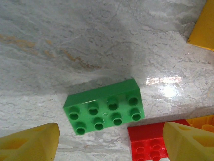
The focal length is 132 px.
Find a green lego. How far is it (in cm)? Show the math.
Location: (104, 110)
Endpoints: (68, 117), (141, 98)
Span in the image = sqrt((141 - 68)^2 + (117 - 98)^2) = 75 px
Actual span: about 6.2 cm
Distance from the camera = focal length * actual span / span in the image = 132 * 6.2 / 75 = 10.9 cm
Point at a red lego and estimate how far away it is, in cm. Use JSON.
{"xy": [150, 144], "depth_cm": 12.8}
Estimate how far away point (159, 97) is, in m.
0.13
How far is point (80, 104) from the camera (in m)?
0.11
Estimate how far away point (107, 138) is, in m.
0.15
